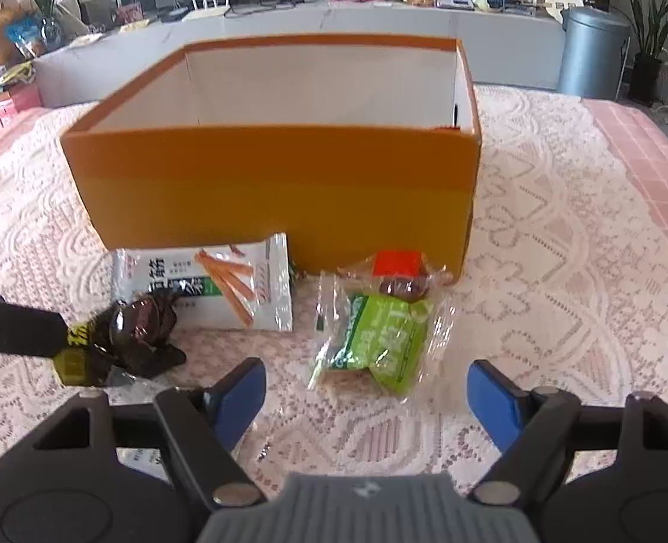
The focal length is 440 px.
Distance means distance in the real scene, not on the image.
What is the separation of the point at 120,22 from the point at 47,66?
437 millimetres

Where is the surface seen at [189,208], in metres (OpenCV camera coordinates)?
(-0.101, -0.043, 0.293)

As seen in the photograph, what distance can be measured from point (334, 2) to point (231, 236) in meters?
1.675

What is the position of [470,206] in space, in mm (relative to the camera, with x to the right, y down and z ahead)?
(80, -38, 252)

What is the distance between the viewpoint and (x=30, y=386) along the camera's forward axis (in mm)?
259

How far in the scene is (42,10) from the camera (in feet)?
5.171

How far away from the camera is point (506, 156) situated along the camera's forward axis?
0.426 metres

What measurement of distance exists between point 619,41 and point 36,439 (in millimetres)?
1770

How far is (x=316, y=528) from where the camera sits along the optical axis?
0.050m

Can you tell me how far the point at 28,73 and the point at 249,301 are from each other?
7.464 ft

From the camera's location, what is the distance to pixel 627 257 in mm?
310

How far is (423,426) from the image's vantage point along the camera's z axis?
231 mm

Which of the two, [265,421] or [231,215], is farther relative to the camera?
[231,215]

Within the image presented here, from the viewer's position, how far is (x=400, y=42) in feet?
1.237

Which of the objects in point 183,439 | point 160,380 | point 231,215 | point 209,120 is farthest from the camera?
point 209,120

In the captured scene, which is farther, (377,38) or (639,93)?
(639,93)

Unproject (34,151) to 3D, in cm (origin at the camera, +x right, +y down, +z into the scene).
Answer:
(-45.7, -17.5, 54.2)

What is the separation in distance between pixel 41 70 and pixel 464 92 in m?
2.302

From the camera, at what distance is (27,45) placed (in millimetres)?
1647

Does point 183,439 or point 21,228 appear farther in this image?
point 21,228

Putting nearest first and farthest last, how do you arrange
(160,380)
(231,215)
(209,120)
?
(160,380) → (231,215) → (209,120)

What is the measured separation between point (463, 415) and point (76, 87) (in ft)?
7.452

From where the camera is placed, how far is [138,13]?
1765 mm
